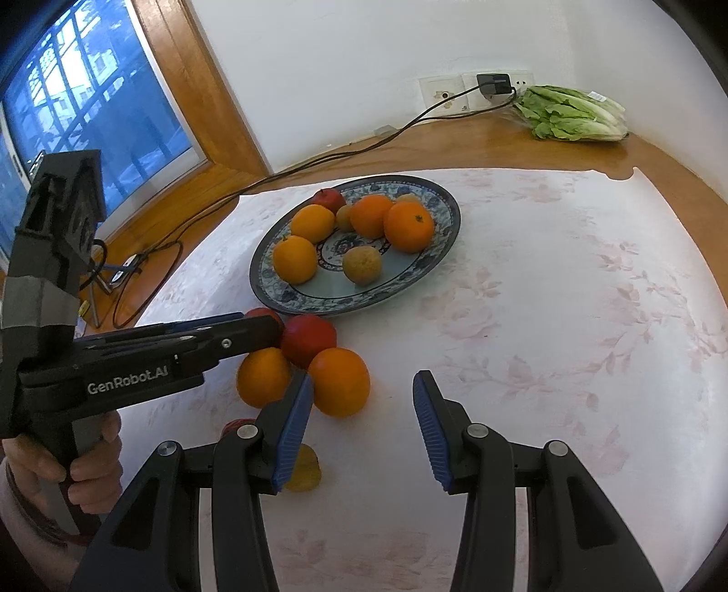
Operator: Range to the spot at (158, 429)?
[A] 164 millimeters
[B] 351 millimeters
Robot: A
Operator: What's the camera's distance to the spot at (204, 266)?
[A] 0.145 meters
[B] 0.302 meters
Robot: B
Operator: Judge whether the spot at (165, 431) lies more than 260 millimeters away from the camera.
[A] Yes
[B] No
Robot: B
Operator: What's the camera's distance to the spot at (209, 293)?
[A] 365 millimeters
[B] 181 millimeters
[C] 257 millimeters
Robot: C
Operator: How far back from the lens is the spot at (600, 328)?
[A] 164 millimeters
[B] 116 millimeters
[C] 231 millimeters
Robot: B
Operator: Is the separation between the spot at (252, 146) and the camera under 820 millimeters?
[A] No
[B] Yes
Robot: B
